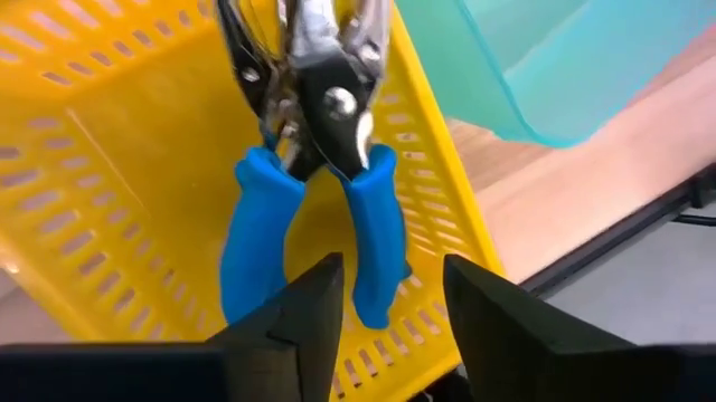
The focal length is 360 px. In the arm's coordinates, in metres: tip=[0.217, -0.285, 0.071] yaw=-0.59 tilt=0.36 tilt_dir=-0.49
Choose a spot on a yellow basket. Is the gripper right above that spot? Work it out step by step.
Yellow basket: pixel (124, 168)
Going straight down, the gripper lands at: (335, 206)
Gap right in the picture ≈ -0.081 m
Gap up in the picture ≈ 0.024 m
Picture right, in the arm's axes = (cos(yaw), sin(yaw)) = (cos(-0.59), sin(-0.59)) = (0.831, -0.556)
Picture up, in the arm's axes = (-sin(yaw), cos(yaw)) = (0.556, 0.831)
Move = gap right × picture right + gap up × picture up = -0.081 × (0.831, -0.556) + 0.024 × (0.556, 0.831) = (-0.054, 0.065) m
Goal = tip + move = (0.217, -0.285) + (-0.054, 0.065) = (0.163, -0.220) m
Length of the move = √((-0.054)² + 0.065²) = 0.085 m
Lined up (within 0.02 m)? 0.085 ≥ 0.02, so no
